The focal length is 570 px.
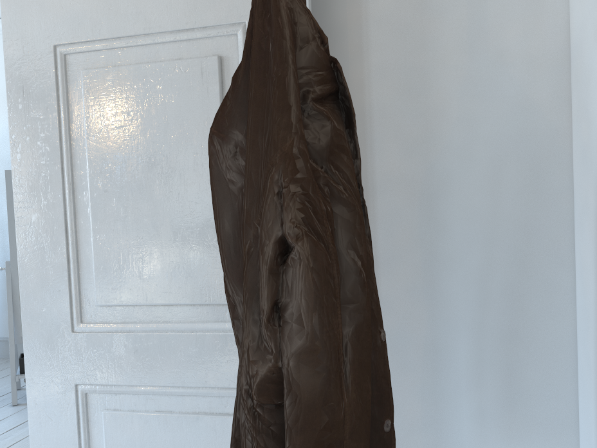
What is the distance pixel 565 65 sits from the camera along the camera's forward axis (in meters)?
1.07

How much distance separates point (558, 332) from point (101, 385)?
93 cm

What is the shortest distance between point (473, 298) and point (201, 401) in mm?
588

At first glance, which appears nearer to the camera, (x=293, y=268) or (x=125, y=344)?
(x=293, y=268)

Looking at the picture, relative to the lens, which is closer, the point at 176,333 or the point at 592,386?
the point at 592,386

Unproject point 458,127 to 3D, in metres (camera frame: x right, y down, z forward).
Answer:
(0.31, -0.19, 1.11)

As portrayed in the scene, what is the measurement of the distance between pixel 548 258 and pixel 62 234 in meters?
0.99

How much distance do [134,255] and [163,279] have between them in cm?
8

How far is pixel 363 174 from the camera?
45.5 inches

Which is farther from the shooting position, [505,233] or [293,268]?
[505,233]

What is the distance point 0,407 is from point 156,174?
3.09 metres

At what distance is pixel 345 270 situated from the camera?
73 centimetres

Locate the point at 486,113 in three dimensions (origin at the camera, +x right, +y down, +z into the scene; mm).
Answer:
(360, -212, 1103)

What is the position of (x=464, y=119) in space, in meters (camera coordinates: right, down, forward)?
(0.32, -0.20, 1.11)

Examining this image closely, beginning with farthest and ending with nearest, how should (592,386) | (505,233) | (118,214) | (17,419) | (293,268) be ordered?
(17,419) → (118,214) → (505,233) → (592,386) → (293,268)

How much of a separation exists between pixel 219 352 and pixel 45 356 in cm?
40

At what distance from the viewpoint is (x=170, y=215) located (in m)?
1.16

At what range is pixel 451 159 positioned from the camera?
112 cm

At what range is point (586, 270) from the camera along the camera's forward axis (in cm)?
100

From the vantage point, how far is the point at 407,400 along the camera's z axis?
1.15 meters

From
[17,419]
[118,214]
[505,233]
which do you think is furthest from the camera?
[17,419]

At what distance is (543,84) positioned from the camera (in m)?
1.08

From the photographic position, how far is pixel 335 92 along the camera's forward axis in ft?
2.54
